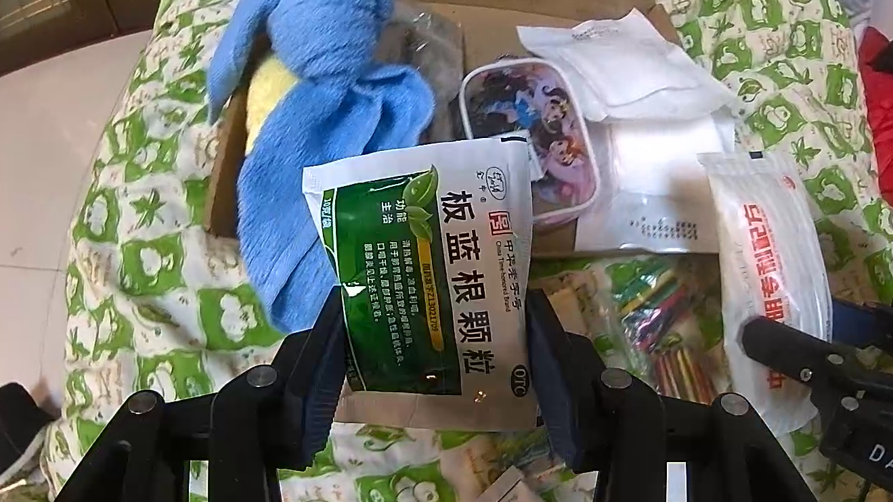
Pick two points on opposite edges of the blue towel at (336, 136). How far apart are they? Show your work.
Actual size ≈ 8.3 cm
Opposite edges: (245, 159), (433, 113)
Size in pixels = sqrt((433 - 245)^2 + (159 - 113)^2) = 194 px
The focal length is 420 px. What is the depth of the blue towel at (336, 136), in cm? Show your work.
Depth = focal length * actual size / size in pixels = 420 * 8.3 / 194 = 18.0 cm
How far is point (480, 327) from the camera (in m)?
0.10
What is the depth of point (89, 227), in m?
0.19
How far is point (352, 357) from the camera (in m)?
0.10
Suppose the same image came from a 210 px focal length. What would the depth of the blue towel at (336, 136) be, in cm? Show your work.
Depth = focal length * actual size / size in pixels = 210 * 8.3 / 194 = 9.0 cm
